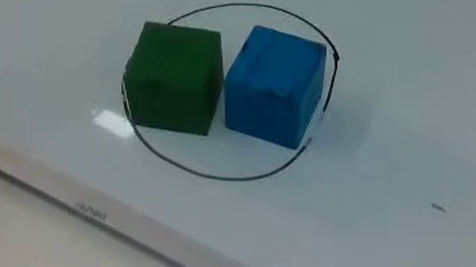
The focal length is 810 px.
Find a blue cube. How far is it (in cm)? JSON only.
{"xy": [274, 80], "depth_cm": 48.4}
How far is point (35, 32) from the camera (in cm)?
59.1
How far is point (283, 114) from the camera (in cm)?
49.1
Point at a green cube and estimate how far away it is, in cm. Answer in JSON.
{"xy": [174, 70], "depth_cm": 49.5}
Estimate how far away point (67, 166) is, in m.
0.509
